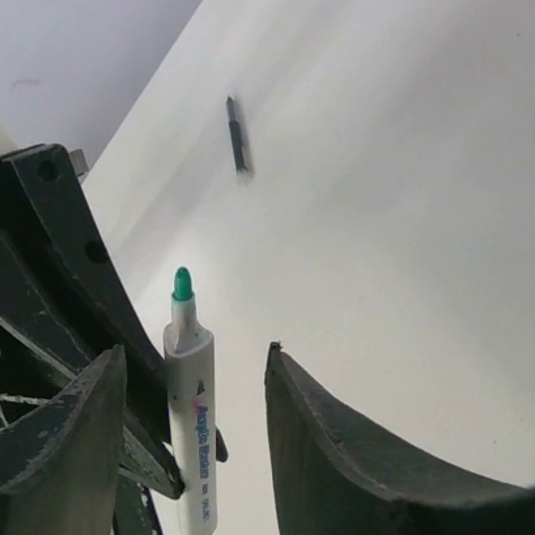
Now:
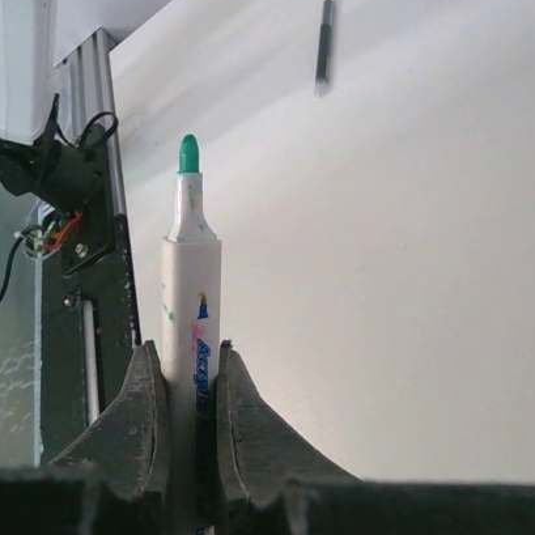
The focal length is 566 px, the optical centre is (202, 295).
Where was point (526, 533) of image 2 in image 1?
on the gripper
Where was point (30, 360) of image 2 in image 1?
hidden
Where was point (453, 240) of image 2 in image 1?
[400, 276]
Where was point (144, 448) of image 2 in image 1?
on the gripper
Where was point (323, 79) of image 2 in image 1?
[244, 169]
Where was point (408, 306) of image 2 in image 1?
[379, 357]
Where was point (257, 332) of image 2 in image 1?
[246, 432]
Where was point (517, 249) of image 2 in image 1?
[462, 264]
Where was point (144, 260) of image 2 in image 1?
hidden
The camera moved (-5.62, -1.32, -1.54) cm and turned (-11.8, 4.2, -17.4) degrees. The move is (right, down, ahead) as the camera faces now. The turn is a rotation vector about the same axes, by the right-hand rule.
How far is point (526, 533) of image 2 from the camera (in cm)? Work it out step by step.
Same point in image 1: it moves with the camera, so can't triangulate
Depth ≈ 3.2 cm
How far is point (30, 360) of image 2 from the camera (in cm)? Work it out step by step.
Same point in image 1: hidden, so can't triangulate
Depth ≈ 57.2 cm
